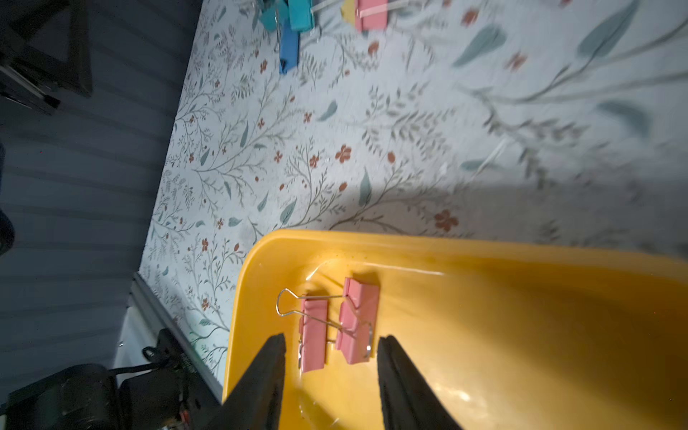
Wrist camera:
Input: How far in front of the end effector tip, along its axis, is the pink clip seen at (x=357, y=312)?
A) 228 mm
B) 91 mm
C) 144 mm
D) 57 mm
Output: D
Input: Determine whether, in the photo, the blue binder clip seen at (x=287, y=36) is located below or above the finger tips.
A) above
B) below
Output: A
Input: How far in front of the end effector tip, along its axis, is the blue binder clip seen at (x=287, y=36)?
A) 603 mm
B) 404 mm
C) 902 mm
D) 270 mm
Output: D
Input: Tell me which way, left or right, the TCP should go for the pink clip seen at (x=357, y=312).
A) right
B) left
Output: A
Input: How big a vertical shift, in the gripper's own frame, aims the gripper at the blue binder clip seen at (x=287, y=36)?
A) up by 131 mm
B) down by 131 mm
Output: A
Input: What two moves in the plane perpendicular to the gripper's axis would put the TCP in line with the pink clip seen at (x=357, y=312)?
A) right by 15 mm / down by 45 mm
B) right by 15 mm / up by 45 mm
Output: A
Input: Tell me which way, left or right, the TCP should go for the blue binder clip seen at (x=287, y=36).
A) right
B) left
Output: B
